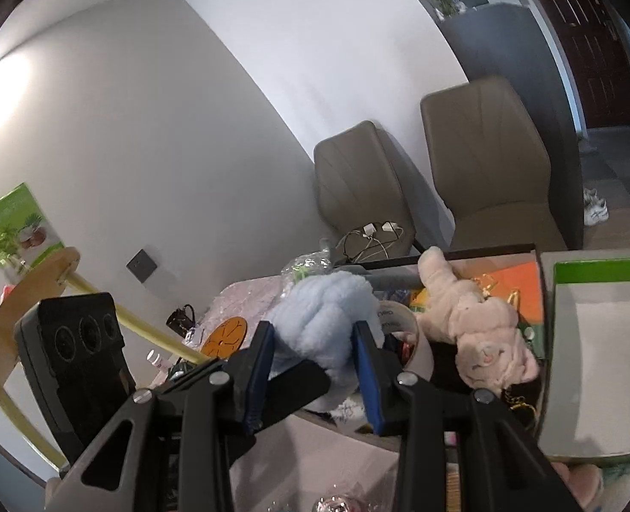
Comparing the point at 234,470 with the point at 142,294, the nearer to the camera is the point at 234,470.
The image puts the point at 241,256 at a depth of 101 cm.
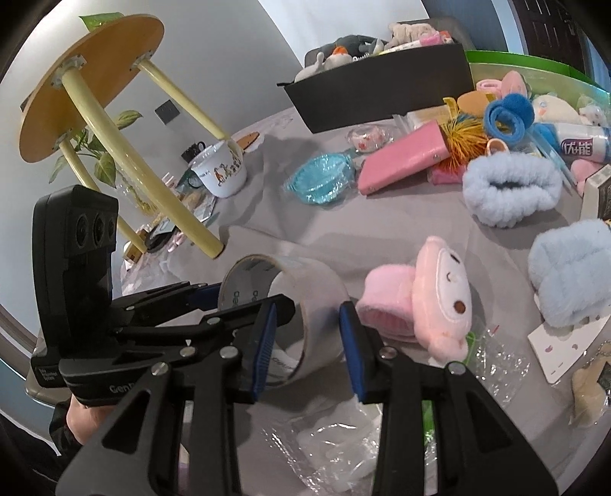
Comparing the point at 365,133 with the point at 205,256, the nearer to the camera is the point at 365,133.
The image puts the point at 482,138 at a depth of 15 cm.
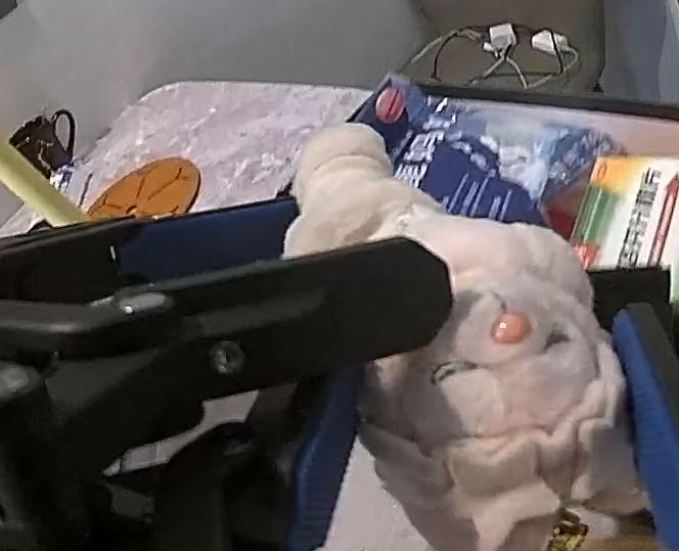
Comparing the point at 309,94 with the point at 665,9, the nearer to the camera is the point at 309,94.
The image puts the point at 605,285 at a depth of 25 cm.
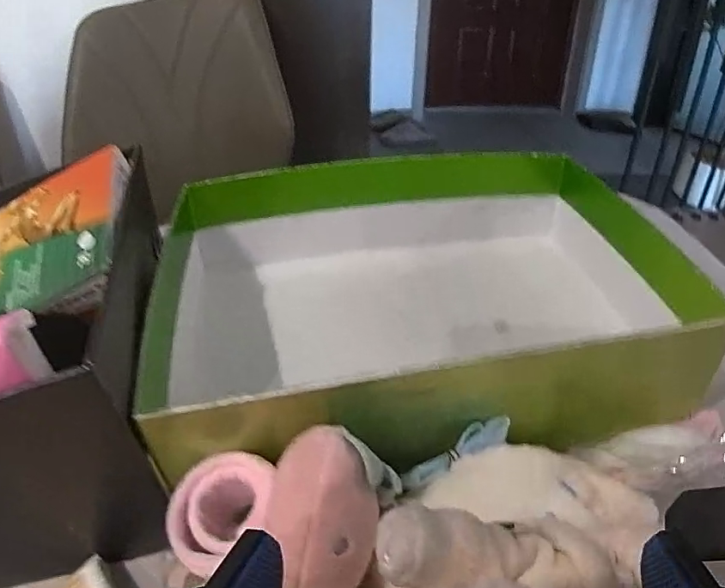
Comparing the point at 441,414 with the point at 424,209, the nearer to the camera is the point at 441,414.
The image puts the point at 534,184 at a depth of 37 cm.
